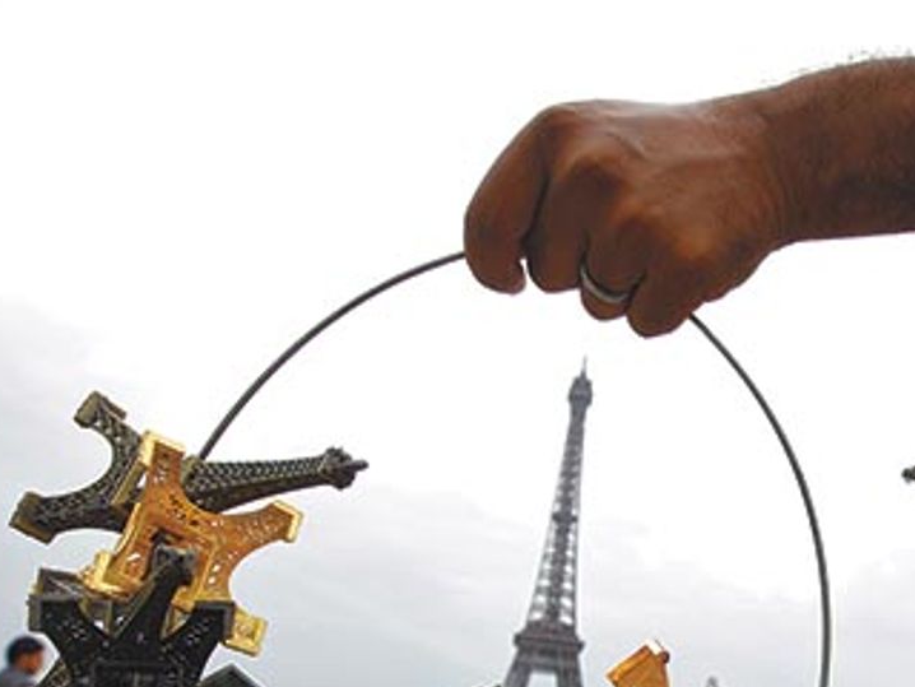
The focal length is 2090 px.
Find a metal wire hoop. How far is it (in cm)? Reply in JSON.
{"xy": [715, 344], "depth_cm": 63.6}
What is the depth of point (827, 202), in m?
0.444
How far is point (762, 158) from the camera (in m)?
0.439
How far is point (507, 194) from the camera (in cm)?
43.8
